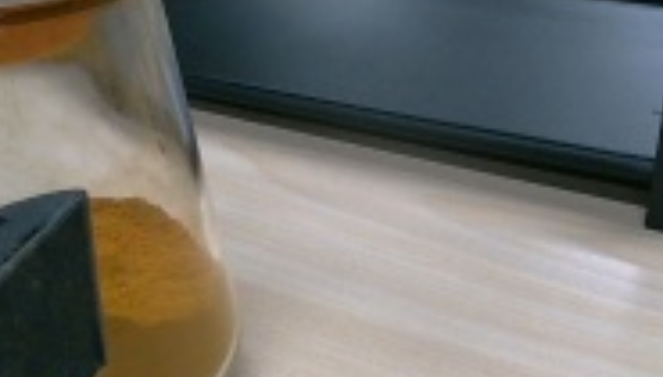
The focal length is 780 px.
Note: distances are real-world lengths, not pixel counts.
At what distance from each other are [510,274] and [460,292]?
0.064 ft

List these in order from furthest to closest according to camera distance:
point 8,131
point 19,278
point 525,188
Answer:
1. point 525,188
2. point 8,131
3. point 19,278

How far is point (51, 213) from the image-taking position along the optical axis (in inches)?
3.38

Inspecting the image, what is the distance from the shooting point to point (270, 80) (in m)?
0.368

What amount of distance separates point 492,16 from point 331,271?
0.760 feet

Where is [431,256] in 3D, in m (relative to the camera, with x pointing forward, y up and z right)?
(0.258, -0.022, 0.034)

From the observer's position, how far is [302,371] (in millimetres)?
215

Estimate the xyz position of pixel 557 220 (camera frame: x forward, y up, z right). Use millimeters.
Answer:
(273, -11, 81)

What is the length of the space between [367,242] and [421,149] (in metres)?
0.070

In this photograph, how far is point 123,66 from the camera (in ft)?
0.505

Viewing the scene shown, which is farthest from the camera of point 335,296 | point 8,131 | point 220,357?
point 335,296

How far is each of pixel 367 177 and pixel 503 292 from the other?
0.084 meters

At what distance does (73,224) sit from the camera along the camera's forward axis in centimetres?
8.8

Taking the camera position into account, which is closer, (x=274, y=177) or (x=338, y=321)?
(x=338, y=321)

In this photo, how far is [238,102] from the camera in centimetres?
35.9

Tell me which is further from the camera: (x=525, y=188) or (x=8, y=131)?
(x=525, y=188)

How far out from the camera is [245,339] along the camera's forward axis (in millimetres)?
228

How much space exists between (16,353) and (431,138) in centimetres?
25.2

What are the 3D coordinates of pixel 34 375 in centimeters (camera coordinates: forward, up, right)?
(8.1, -1.9, -3.0)

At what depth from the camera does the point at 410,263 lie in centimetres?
25.6

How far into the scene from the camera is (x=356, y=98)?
1.141ft

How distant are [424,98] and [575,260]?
117 mm

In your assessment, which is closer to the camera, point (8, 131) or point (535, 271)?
point (8, 131)
